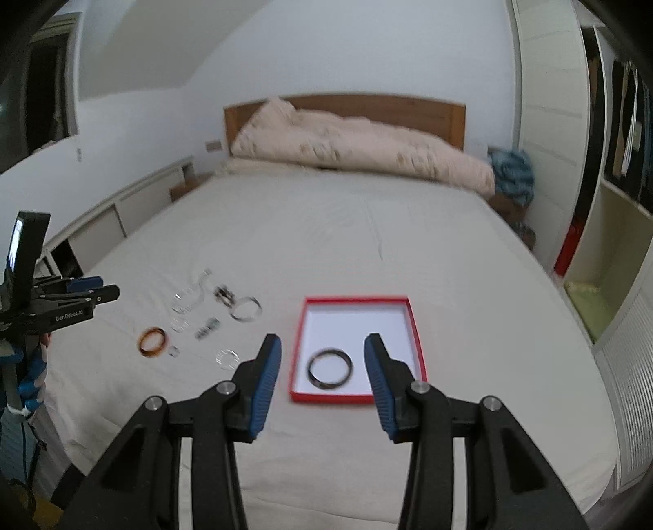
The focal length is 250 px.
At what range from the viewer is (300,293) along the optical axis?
1.861ft

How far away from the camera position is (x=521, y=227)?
51.88 inches

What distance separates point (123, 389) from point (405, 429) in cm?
53.8

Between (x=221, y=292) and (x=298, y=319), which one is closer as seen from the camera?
(x=298, y=319)

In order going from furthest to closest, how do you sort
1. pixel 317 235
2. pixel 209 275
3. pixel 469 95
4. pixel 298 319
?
pixel 469 95
pixel 317 235
pixel 209 275
pixel 298 319

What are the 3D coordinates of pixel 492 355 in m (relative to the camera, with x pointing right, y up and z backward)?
(0.332, -0.162, -0.391)

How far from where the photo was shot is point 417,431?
2.55 inches

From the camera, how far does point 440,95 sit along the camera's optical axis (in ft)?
4.320

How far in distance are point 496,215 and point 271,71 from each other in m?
1.821

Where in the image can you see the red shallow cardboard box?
(412, 330)

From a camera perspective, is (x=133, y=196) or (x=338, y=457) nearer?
(x=338, y=457)

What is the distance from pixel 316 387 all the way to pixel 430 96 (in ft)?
6.270

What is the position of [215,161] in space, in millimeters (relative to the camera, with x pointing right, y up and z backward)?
(-996, 1027, -1989)

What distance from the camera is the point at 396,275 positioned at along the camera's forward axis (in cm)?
60.8

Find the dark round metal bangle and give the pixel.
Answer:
(329, 367)

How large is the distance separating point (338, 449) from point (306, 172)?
56.41 inches

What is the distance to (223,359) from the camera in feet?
1.383

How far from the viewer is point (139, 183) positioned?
141.9 cm

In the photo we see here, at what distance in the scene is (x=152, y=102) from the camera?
1264 mm
